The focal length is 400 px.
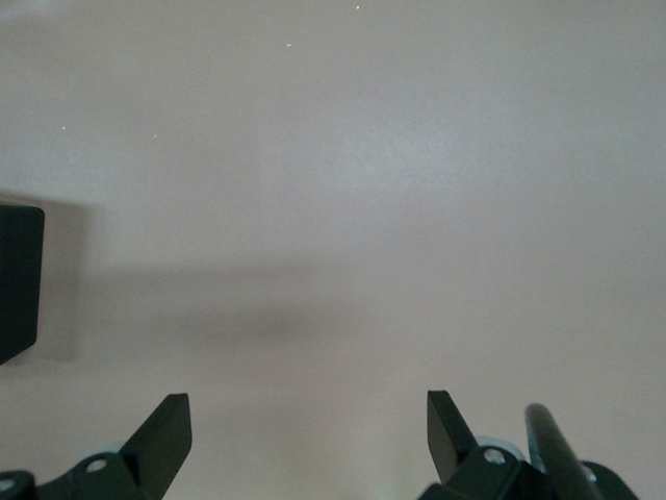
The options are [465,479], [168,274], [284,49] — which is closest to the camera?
[465,479]

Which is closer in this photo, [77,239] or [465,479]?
[465,479]

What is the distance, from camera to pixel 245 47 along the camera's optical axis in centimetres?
59.7

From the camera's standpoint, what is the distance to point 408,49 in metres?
0.597

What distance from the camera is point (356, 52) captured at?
59.7cm

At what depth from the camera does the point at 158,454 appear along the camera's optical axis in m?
0.124

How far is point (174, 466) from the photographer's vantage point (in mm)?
133

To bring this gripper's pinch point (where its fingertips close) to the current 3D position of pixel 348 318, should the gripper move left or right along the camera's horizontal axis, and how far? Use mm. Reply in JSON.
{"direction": "right", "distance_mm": 31}

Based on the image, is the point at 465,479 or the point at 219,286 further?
the point at 219,286

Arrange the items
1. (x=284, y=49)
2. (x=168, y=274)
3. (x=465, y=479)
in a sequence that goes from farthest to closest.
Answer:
(x=168, y=274) → (x=284, y=49) → (x=465, y=479)

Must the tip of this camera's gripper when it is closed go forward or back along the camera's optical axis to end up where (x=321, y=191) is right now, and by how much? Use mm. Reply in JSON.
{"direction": "forward", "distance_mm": 458}

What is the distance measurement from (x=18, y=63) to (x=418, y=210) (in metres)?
0.644

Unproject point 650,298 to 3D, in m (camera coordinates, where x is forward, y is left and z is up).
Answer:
(0.641, -0.507, -0.075)

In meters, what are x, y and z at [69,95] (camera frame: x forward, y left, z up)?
(0.605, 0.404, 0.237)

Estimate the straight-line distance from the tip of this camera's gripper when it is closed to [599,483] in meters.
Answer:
0.101

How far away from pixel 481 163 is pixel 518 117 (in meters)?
0.088

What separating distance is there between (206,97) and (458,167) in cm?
39.7

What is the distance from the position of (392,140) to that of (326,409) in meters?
0.446

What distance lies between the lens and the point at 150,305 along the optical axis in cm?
64.4

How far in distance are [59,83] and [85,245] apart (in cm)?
24.6

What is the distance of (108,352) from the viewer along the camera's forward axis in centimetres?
65.4

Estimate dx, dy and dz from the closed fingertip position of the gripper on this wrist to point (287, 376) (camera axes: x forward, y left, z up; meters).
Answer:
(0.494, 0.068, -0.144)

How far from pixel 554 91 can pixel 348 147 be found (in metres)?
0.323

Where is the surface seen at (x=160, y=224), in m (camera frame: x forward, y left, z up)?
(0.628, 0.274, 0.042)

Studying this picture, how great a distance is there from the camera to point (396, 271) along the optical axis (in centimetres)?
63.6

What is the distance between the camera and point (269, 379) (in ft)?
2.160

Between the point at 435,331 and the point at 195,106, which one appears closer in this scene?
the point at 195,106
